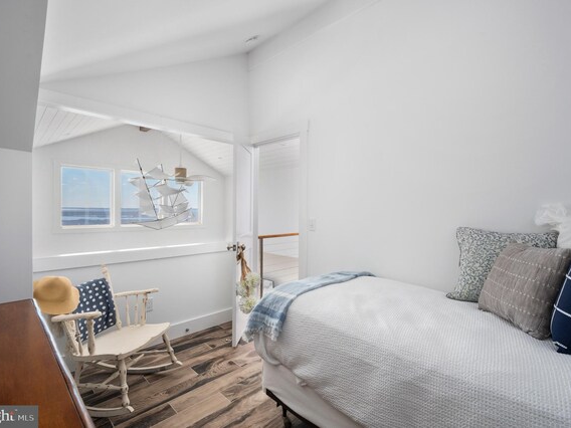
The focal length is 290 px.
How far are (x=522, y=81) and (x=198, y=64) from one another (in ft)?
8.54

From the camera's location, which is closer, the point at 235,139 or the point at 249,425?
the point at 249,425

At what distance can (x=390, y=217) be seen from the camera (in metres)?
2.10

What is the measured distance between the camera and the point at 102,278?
2.39 metres

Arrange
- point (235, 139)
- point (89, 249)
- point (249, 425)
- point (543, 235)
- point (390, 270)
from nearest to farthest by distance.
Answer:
1. point (543, 235)
2. point (249, 425)
3. point (390, 270)
4. point (235, 139)
5. point (89, 249)

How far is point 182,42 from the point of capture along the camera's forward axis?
2.20 meters

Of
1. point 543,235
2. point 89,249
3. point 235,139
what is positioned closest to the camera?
point 543,235

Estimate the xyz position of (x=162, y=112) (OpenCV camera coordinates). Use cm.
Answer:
(-110, -92, 263)

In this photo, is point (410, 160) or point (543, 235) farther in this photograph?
point (410, 160)

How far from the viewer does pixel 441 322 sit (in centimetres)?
127

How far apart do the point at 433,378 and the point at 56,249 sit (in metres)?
3.92

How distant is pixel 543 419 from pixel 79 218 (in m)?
4.30

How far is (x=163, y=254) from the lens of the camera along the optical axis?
2.97 meters

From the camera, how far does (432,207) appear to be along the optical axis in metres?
1.89

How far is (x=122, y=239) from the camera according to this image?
3947mm

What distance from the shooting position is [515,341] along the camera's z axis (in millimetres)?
1068

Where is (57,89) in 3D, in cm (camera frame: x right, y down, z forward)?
(-161, -88, 208)

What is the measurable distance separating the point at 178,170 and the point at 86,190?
5.65ft

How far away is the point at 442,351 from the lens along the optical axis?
1.04 meters

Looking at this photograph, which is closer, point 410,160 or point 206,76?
point 410,160

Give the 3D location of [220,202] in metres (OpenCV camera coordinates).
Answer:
(-1.01, -0.18, 4.55)

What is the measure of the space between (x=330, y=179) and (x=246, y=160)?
106 centimetres

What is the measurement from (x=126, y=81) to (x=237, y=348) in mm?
2556
